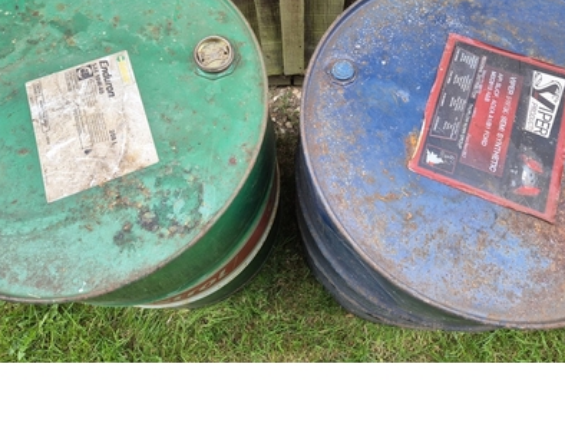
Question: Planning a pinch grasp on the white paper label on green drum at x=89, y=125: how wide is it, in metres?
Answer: 0.207m

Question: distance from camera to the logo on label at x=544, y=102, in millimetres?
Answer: 960mm

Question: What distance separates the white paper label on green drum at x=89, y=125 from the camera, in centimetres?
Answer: 93.7cm

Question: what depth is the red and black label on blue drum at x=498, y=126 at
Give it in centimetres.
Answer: 93.9cm

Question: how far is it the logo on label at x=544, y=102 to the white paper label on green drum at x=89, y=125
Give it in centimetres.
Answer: 74.9cm

